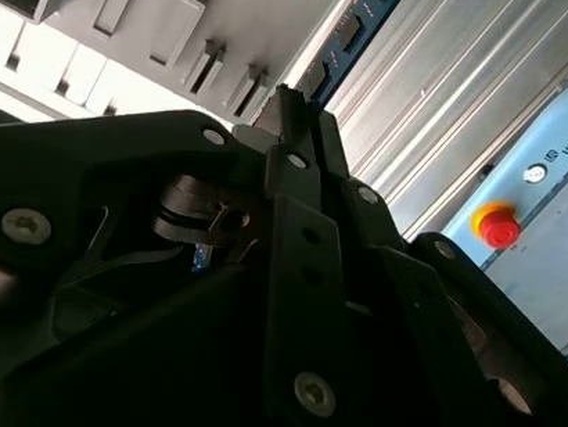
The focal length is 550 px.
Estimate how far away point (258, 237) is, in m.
0.10
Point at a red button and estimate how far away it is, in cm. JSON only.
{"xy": [500, 230], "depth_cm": 42.0}
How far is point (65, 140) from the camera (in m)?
0.10
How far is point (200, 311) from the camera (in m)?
0.08
